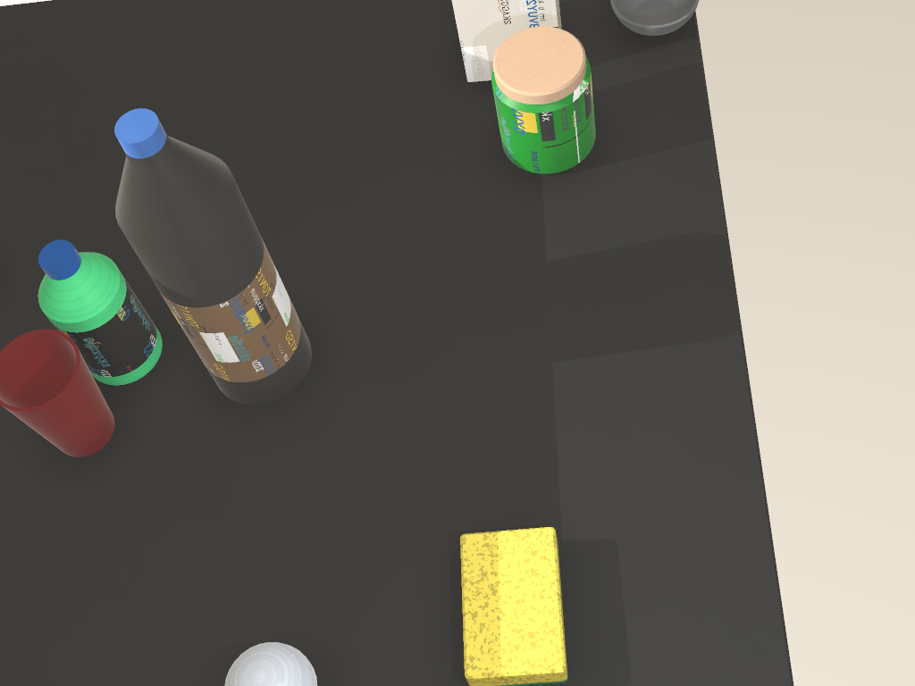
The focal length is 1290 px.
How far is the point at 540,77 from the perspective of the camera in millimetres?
1096

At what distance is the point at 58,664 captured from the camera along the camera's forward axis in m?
1.00

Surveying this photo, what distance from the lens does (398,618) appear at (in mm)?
982

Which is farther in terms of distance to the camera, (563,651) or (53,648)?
(53,648)

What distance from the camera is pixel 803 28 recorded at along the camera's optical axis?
2.21 m

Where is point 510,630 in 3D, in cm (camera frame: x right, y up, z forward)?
(3.8, -20.7, 93.3)

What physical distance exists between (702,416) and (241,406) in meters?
0.39

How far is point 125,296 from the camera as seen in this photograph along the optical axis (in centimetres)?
106.4

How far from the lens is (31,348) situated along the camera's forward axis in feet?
3.44

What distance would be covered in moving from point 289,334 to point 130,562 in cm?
22.2

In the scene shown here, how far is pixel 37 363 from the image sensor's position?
106.3 centimetres

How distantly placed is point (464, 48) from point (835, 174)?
1021 mm

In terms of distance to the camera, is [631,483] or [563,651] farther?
[631,483]

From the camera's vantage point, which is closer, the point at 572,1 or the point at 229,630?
the point at 229,630

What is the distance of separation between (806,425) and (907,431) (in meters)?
0.14

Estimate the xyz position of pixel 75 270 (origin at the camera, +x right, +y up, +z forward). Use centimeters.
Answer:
(-30.2, 5.8, 102.2)

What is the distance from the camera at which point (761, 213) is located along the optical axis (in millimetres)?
2025
